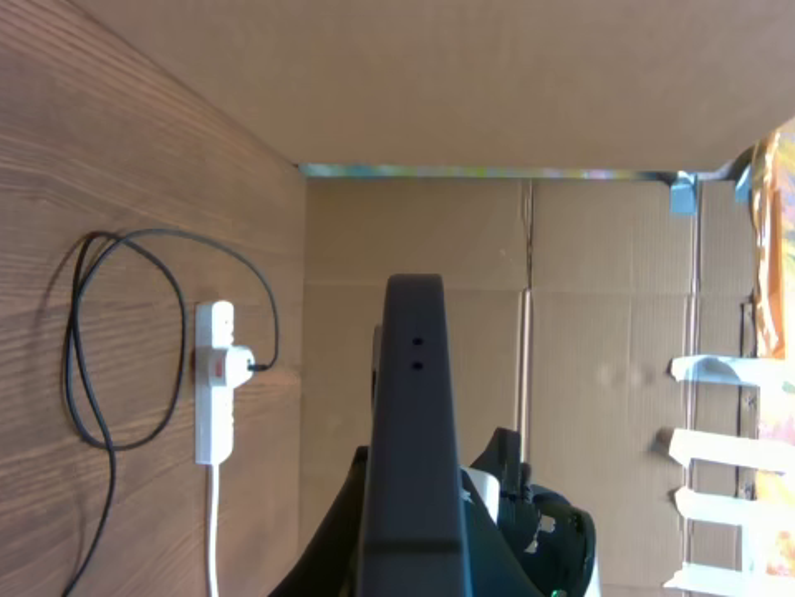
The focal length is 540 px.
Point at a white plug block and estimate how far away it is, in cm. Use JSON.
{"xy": [224, 359], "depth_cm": 65.4}
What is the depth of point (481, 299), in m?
1.029
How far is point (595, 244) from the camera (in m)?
0.999
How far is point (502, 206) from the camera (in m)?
1.023
